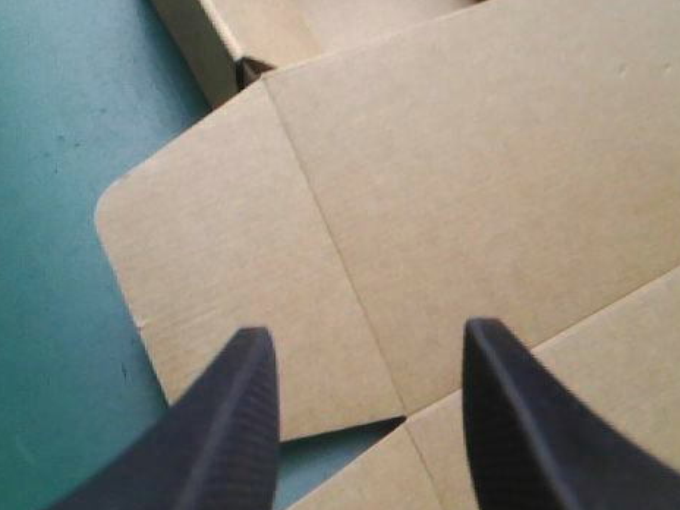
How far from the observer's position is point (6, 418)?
36.0cm

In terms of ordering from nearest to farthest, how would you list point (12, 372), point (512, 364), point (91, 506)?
point (91, 506)
point (512, 364)
point (12, 372)

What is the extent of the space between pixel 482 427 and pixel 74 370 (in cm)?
30.8

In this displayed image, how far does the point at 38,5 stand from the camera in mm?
462

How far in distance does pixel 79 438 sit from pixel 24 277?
0.090 meters

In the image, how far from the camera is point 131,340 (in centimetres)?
38.2

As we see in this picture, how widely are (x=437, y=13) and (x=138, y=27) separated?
0.677ft

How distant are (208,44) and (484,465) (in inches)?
12.69

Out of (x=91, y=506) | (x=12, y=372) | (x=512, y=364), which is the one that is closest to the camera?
(x=91, y=506)

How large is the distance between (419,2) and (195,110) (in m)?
0.185

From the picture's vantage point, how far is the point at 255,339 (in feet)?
0.367

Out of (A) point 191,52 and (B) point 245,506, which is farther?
(A) point 191,52

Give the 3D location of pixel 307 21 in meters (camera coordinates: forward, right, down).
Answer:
(0.485, -0.023, -0.160)

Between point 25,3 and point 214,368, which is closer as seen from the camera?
point 214,368

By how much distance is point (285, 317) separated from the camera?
0.332 meters

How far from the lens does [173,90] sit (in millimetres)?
450

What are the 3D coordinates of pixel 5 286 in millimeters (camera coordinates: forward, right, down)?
(385, -172, 15)

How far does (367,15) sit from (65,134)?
0.707 feet

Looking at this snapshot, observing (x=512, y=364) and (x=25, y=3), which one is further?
(x=25, y=3)

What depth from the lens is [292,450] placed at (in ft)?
1.166

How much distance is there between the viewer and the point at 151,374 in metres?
0.377

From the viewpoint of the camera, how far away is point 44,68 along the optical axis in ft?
1.454

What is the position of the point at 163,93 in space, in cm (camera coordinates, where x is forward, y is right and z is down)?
(44.7, -11.0, -10.1)
